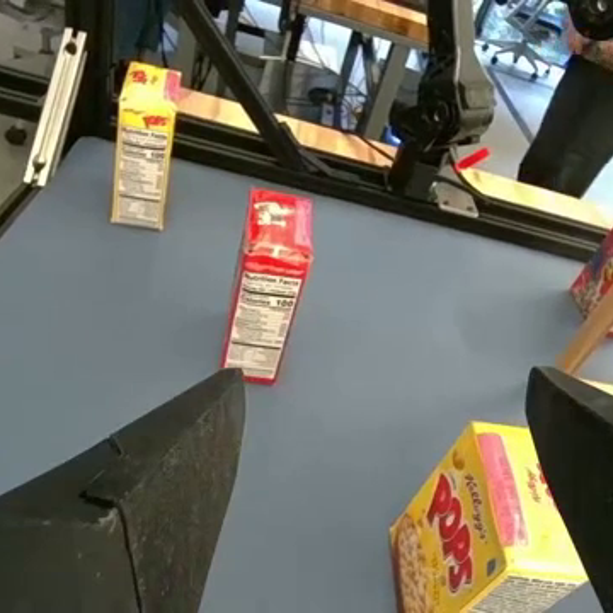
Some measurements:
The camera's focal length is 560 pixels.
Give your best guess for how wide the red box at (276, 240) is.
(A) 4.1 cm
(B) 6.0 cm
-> A
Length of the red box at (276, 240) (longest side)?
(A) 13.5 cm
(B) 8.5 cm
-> A
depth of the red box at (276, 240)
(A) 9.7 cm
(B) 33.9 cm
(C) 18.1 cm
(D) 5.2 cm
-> B
